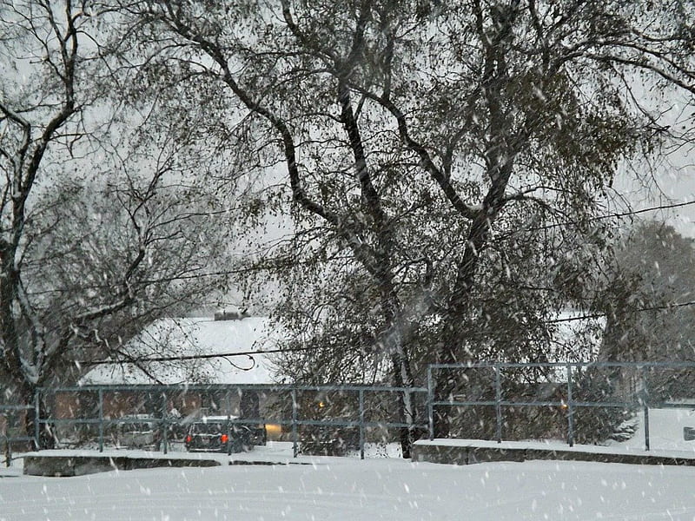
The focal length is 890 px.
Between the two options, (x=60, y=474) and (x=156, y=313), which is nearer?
(x=60, y=474)

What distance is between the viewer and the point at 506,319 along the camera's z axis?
1560cm

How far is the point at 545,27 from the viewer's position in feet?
50.4

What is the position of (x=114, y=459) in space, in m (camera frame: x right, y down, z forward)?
(-3.63, 3.11, 13.82)

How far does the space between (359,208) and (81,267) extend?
1083 cm

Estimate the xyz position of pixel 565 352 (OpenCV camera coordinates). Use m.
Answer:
(3.95, 1.66, 16.11)

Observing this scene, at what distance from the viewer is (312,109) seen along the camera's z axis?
16750 mm

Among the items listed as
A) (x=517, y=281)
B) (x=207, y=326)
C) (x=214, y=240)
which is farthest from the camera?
(x=207, y=326)

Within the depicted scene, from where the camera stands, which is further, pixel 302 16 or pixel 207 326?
pixel 207 326

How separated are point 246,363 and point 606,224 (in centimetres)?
3121

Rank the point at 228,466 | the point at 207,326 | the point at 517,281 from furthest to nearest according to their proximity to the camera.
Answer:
the point at 207,326, the point at 517,281, the point at 228,466

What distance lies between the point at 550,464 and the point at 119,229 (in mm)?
16331

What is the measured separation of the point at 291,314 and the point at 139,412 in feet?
88.5

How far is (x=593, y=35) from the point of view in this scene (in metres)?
15.0

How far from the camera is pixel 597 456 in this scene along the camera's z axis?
10.9 meters

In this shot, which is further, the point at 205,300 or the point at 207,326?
the point at 207,326

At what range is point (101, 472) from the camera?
45.2 feet

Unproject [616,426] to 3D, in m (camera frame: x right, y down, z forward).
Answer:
(7.72, 4.78, 25.47)

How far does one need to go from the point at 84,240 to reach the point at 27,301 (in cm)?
218

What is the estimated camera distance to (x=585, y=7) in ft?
48.9

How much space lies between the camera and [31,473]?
14367mm

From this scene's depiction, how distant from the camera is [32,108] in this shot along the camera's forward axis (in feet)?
76.1

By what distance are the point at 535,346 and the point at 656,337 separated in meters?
3.72
